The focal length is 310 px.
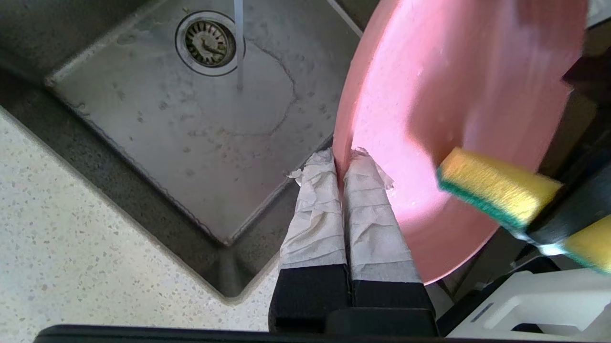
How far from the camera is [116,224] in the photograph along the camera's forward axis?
0.292 meters

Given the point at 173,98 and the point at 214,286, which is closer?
the point at 214,286

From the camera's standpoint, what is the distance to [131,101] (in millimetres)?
529

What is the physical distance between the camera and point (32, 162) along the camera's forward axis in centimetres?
27.8

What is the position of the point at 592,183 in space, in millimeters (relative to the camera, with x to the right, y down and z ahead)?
(135, 5, 143)

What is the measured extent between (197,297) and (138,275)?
0.198 ft

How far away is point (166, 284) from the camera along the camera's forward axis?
301 millimetres

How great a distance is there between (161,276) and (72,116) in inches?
14.21

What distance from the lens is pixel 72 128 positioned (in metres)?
0.429

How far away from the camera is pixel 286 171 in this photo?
0.596 m

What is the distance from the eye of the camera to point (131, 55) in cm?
53.6

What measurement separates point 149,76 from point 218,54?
0.136 metres

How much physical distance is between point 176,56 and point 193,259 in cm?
39.2

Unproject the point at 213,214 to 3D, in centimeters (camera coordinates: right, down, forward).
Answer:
(-16.4, 7.3, 54.7)

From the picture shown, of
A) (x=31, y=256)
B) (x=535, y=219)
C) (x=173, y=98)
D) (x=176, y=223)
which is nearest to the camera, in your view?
(x=535, y=219)

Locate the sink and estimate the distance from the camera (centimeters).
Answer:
(200,142), 55.7 centimeters

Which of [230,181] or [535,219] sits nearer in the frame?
[535,219]

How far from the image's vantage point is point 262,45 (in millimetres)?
613
